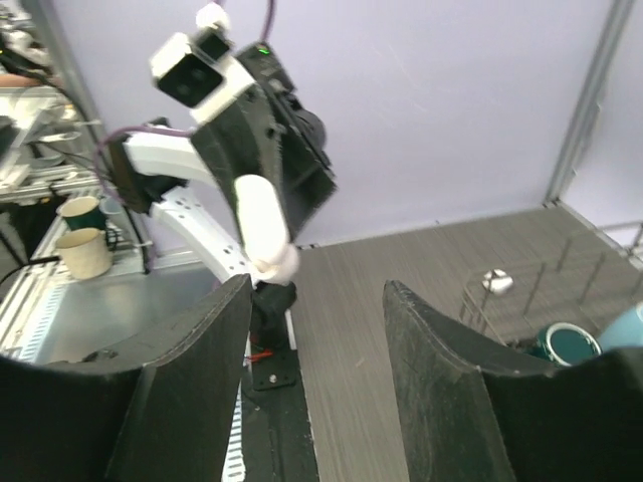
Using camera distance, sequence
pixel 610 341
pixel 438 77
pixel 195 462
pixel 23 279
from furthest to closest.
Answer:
1. pixel 23 279
2. pixel 438 77
3. pixel 610 341
4. pixel 195 462

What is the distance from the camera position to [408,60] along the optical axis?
0.757 m

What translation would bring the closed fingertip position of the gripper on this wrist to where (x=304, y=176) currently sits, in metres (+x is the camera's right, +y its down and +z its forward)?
(-0.011, -0.066, 0.145)

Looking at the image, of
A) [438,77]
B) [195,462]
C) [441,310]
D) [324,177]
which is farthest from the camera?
[438,77]

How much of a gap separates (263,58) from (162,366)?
33.5 cm

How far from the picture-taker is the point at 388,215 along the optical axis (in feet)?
3.206

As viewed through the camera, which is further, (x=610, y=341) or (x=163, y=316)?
(x=163, y=316)

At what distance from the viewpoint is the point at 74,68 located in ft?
2.122

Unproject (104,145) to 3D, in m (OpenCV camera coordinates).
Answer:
(-0.293, -0.129, 0.525)

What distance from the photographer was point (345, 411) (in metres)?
0.591

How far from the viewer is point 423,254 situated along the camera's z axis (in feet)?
2.789

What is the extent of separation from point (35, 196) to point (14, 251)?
2.361 ft

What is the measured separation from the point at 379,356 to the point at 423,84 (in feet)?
1.764

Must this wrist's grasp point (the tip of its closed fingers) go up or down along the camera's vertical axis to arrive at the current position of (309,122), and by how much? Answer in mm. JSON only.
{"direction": "up", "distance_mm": 129}

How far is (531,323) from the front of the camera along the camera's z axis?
2.263 ft

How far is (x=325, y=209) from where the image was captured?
93.6 cm

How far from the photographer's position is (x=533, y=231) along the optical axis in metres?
0.887

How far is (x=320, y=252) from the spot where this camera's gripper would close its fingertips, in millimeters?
729

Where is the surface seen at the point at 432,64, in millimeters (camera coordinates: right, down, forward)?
(216, -346, 770)

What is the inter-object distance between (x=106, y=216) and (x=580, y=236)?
1080 mm

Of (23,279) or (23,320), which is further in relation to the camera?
(23,279)

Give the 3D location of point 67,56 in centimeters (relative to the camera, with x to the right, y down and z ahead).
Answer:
(-41.4, -29.9, 63.2)

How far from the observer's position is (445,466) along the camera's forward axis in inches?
3.16

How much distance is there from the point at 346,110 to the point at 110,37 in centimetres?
43.4

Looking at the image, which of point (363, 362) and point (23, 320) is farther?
point (23, 320)

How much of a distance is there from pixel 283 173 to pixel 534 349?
45.0 cm

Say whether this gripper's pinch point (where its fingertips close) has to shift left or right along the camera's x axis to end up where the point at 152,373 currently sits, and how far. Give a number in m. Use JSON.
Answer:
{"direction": "left", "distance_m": 0.025}
